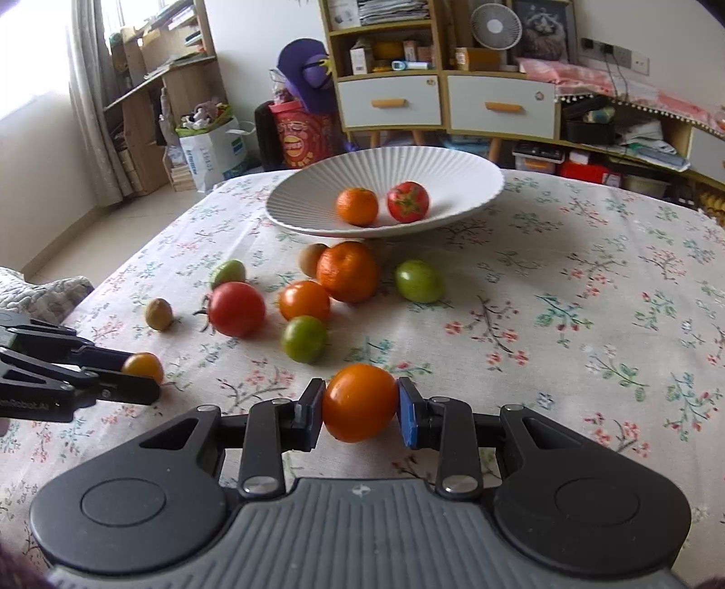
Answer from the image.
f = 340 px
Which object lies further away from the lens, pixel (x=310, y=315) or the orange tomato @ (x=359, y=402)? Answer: Pixel (x=310, y=315)
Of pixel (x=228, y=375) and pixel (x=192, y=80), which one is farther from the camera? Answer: Pixel (x=192, y=80)
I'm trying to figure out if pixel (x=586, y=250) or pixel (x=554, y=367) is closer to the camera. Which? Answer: Pixel (x=554, y=367)
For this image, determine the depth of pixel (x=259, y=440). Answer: 2.9 inches
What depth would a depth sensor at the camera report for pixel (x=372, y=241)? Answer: 10.2 inches
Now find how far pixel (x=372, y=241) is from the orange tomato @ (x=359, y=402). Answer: 6.4 inches
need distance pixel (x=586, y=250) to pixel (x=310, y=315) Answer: 9.0 inches
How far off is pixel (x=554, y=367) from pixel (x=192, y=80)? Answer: 75.5 inches
